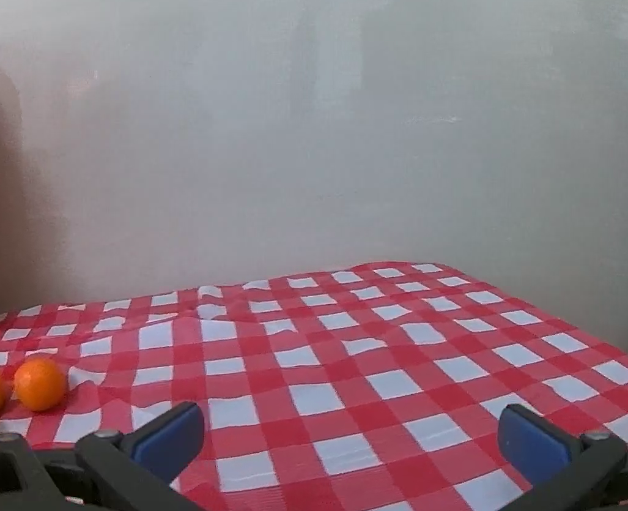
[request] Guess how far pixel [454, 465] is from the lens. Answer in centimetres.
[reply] That's 21.5 cm.
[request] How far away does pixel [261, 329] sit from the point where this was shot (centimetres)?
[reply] The camera is 40.1 cm from pixel [261, 329].
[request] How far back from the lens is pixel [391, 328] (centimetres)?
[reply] It's 39.7 cm away.
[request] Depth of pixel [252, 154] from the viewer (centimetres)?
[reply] The depth is 53.6 cm.
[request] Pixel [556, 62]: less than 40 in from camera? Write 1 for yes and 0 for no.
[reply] 1
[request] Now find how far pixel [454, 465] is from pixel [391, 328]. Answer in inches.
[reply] They're about 7.4 in apart.
